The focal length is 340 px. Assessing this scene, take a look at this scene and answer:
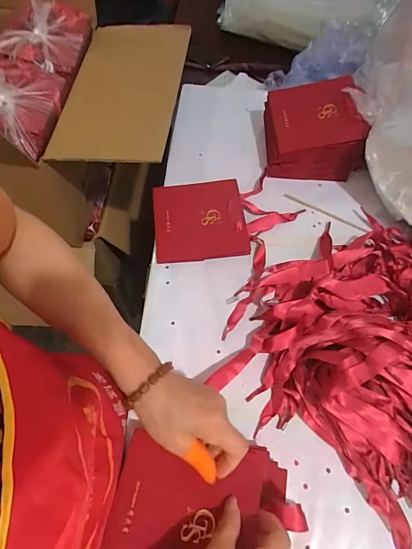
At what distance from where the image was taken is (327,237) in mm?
544

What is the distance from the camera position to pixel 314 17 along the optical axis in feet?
2.880

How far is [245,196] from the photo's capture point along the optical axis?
0.564 meters

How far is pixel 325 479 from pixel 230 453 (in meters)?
0.167

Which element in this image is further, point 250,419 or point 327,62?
point 327,62

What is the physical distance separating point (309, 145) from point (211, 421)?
0.453 m

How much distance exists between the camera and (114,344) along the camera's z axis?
0.313 m

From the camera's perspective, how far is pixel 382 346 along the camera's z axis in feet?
1.266

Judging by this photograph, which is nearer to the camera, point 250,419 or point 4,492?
point 4,492

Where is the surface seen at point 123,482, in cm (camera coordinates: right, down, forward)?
(-8.2, 20.6, 34.2)

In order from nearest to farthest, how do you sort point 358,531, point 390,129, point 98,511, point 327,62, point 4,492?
point 4,492 < point 98,511 < point 358,531 < point 390,129 < point 327,62

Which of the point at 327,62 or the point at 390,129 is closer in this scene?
the point at 390,129

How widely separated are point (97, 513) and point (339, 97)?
2.105 ft

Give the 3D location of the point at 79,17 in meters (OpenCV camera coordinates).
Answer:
(-0.242, -0.490, 0.656)

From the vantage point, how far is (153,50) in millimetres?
756

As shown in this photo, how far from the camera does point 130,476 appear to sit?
34.5cm

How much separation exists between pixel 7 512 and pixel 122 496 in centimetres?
22.4

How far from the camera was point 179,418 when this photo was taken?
0.944ft

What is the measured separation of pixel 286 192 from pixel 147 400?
17.03 inches

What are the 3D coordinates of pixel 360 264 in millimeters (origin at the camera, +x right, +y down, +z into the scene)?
(230, -15, 513)

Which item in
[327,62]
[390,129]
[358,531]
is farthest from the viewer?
[327,62]

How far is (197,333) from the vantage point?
0.467 metres

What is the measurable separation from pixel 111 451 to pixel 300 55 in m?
0.789
